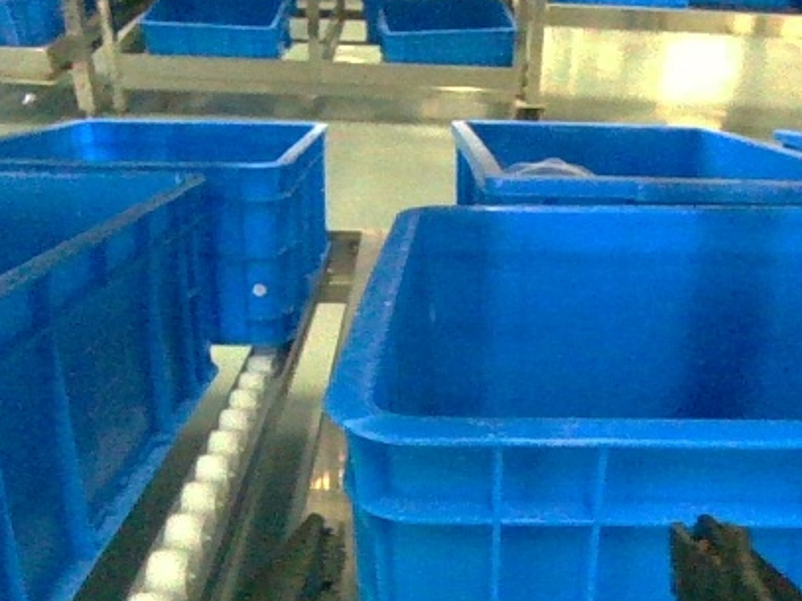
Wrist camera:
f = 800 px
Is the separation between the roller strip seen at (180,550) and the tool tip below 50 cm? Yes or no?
yes
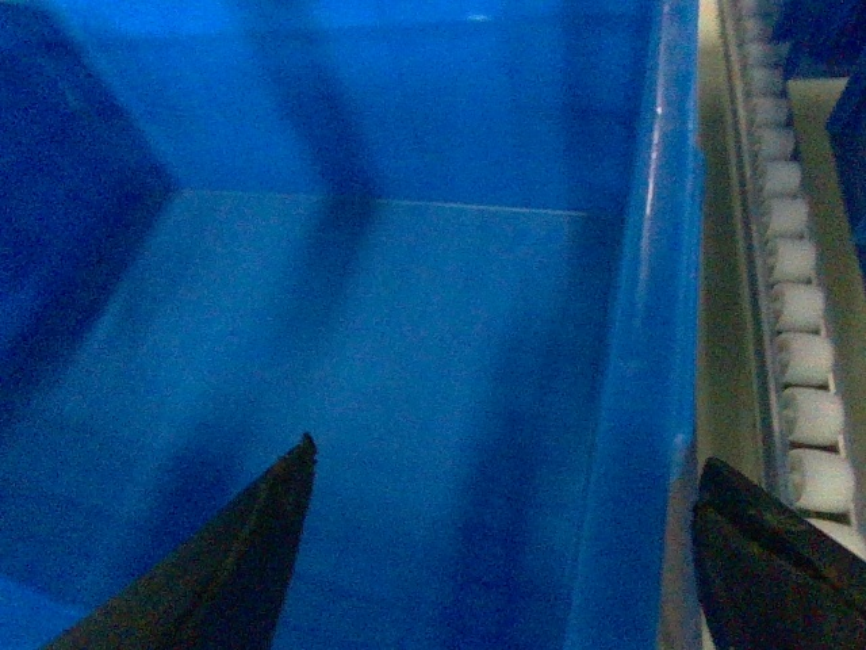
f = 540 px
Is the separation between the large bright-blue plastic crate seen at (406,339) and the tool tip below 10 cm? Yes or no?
no
